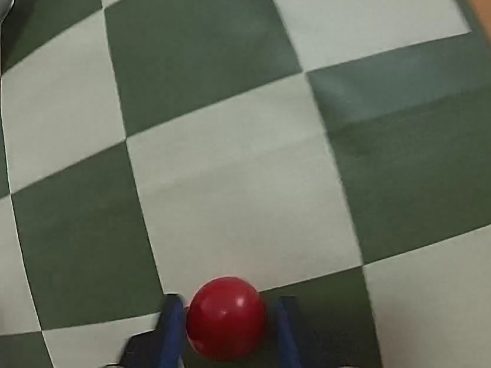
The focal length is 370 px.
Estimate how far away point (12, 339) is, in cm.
17.6
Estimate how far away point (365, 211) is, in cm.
12.7
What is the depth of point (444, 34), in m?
0.116
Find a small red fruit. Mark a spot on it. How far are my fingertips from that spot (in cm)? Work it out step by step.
Where the fingertips would meet: pixel (231, 312), depth ~ 12.9 cm
Small red fruit: pixel (227, 318), depth ~ 11.6 cm
Ahead = object depth - fingertip depth = 11.6 - 12.9 = -1.3 cm
Right of the fingertips ~ -0.1 cm
Down from the fingertips ~ -0.2 cm
Straight-line distance = sqrt(ahead**2 + right**2 + down**2) = sqrt((-1.3)**2 + (-0.1)**2 + (-0.2)**2) = 1.3 cm
